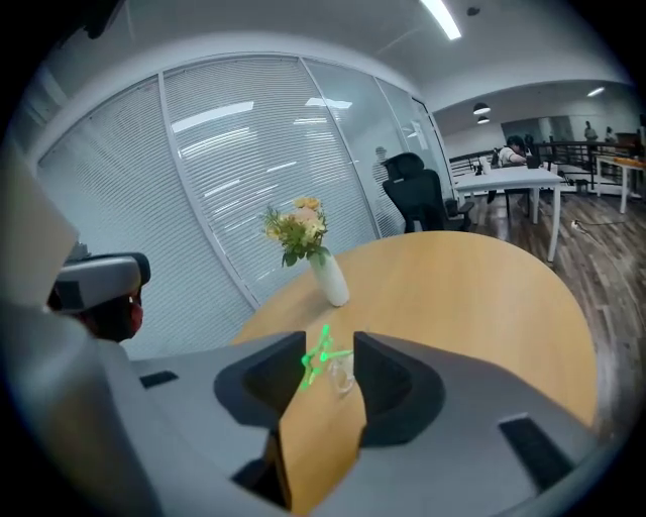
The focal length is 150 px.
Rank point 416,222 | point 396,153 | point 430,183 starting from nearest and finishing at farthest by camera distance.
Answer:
point 430,183, point 416,222, point 396,153

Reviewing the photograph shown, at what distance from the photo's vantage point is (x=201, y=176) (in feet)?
1.937

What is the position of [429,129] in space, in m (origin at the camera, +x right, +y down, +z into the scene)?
(2.002, -2.420, 2.063)

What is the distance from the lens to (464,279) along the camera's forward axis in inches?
12.36

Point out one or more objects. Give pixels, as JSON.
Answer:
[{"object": "cup", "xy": [344, 379]}, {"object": "blinds-covered glass wall", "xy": [231, 162]}, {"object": "star stick", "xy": [323, 357]}]

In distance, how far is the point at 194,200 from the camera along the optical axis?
0.590 m

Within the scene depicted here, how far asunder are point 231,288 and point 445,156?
4268 millimetres

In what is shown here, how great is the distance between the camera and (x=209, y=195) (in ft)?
2.059

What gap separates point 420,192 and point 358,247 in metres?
0.632

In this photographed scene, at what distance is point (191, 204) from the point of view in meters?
0.586

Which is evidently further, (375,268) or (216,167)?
(216,167)

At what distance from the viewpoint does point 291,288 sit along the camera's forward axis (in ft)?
2.516

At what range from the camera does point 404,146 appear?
1518 mm

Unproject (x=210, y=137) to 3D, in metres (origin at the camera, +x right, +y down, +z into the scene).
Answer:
(-0.611, -0.632, 0.575)

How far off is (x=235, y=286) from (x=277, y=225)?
63.2 cm

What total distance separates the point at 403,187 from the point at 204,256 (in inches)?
52.87

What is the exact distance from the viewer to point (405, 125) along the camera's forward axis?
1531 millimetres

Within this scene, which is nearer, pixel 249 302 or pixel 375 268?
pixel 375 268
